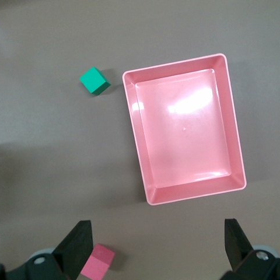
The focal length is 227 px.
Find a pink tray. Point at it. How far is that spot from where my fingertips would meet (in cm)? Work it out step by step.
Where the fingertips would meet: pixel (158, 223), depth ≈ 16.4 cm
Pink tray: pixel (233, 134), depth ≈ 55.0 cm
Ahead = object depth − fingertip depth = 55.0 − 16.4 = 38.6 cm
Right of the fingertips ≈ 15.7 cm
Down from the fingertips ≈ -7.6 cm
Total distance = √(ahead² + right² + down²) = √(38.6² + 15.7² + (-7.6)²) = 42.4 cm
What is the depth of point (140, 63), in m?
0.60
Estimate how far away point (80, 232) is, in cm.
13.1
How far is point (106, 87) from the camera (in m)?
0.60
